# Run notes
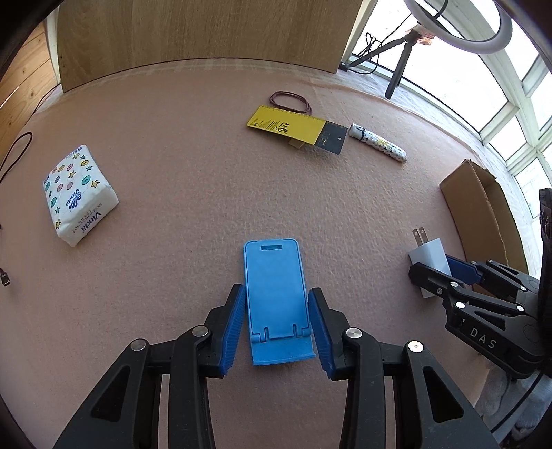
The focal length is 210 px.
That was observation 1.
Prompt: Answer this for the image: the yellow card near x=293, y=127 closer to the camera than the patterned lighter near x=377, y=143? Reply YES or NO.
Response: YES

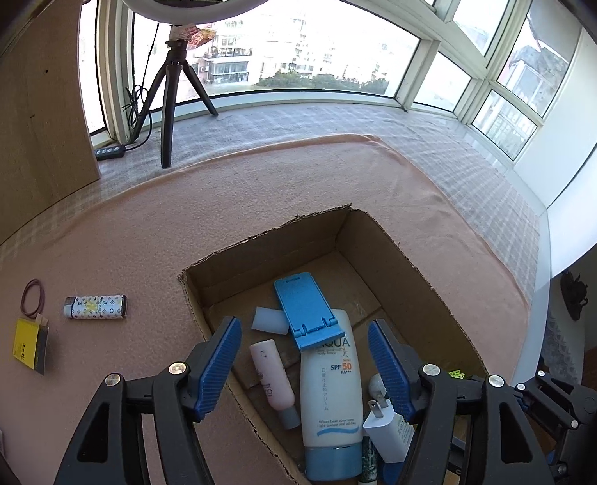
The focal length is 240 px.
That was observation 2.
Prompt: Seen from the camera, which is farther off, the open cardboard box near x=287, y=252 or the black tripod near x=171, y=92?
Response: black tripod

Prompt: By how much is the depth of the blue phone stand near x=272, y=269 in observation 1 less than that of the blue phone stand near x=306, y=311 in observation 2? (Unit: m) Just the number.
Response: 0.059

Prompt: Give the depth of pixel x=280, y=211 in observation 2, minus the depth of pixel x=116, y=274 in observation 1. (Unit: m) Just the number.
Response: 0.176

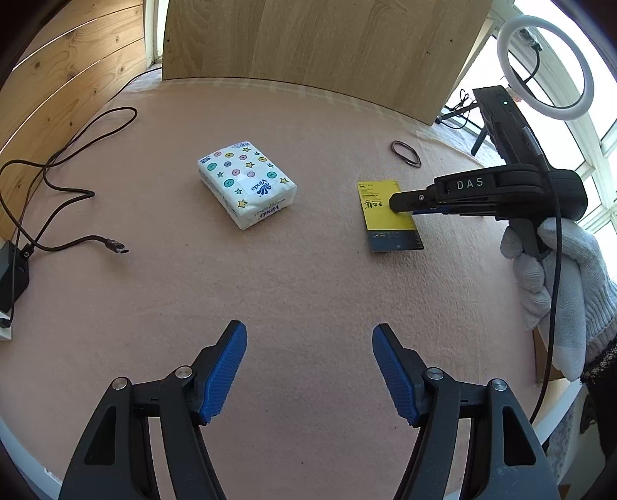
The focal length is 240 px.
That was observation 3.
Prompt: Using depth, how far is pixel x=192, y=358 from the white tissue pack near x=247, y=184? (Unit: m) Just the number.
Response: 0.130

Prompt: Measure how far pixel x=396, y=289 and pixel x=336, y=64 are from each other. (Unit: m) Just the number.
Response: 0.384

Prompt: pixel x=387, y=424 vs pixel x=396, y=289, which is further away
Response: pixel x=396, y=289

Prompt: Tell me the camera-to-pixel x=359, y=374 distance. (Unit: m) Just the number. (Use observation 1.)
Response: 0.054

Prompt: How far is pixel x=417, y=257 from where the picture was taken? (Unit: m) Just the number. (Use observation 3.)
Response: 0.218

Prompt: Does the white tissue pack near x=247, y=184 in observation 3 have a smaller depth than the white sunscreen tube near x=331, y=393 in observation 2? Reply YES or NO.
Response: NO

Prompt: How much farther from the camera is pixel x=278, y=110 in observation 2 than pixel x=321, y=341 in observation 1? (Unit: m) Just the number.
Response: 0.396

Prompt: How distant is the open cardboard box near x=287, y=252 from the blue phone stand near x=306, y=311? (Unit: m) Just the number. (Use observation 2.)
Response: 0.056

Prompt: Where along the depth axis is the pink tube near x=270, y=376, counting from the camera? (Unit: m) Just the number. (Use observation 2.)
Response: 0.152

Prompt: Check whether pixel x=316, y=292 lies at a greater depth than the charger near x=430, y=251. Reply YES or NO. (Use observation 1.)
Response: NO

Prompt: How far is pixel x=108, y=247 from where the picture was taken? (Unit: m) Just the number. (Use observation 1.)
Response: 0.115

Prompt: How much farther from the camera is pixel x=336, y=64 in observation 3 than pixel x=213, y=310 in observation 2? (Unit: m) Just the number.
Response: 0.110

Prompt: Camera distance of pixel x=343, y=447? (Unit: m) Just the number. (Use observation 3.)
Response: 0.129

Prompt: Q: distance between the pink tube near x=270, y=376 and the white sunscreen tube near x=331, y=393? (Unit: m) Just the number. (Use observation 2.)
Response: 0.046

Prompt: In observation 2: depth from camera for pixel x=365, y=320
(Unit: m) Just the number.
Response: 0.216

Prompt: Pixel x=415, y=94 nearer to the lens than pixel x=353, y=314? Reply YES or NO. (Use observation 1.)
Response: NO

